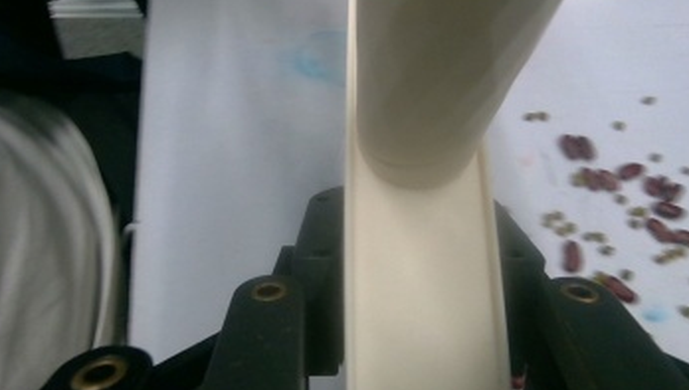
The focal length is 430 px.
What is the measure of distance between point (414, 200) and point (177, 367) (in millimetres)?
51

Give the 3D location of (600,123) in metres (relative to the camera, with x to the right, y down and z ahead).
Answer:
(0.152, -0.042, 0.247)

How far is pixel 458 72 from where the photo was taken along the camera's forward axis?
0.065 metres

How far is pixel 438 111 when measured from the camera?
0.239 feet

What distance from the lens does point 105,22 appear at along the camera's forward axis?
3.671 ft

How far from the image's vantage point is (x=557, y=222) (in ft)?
0.688

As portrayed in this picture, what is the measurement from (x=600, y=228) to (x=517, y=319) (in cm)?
16.7

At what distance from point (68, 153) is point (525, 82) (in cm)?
27.0

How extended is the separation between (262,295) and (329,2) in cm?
24.8

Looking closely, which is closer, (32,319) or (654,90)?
(32,319)

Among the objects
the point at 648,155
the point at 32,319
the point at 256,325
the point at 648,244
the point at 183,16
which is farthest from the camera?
the point at 183,16

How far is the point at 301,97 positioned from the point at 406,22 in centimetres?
18.1

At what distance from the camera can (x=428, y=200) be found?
86mm

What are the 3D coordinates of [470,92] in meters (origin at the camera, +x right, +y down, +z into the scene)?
(0.020, -0.017, 0.069)

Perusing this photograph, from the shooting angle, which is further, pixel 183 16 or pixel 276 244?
pixel 183 16

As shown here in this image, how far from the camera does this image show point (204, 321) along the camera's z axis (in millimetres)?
173

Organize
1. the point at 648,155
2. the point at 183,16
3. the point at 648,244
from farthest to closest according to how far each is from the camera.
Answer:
the point at 183,16 → the point at 648,155 → the point at 648,244

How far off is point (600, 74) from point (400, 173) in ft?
0.814

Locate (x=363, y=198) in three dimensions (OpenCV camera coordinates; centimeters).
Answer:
(0.4, 0.1, 8.7)

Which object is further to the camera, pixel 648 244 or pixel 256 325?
pixel 648 244

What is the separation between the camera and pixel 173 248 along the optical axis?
18.8 cm

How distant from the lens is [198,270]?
0.184 metres

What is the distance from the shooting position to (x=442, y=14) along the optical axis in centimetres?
5.7
